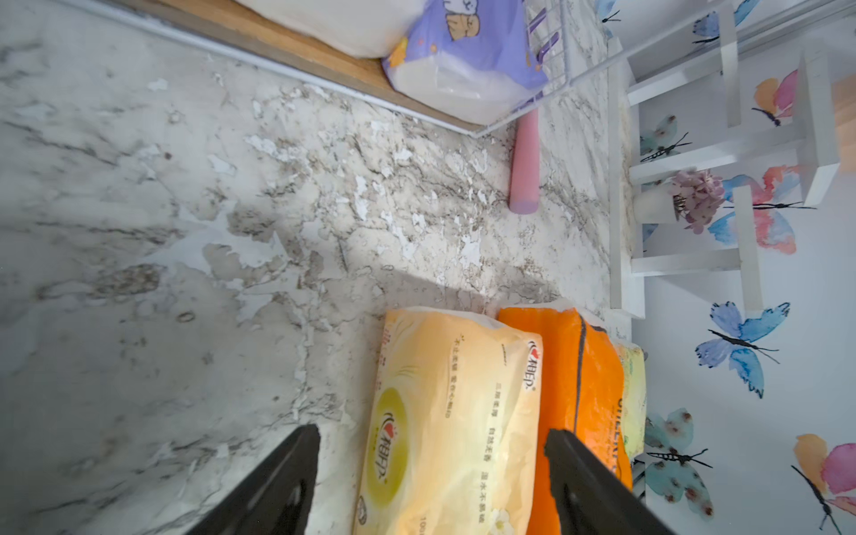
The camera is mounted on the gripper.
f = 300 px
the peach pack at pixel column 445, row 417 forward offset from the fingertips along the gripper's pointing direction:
30 mm.
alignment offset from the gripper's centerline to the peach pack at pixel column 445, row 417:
Right: 6 mm, down: 27 mm.
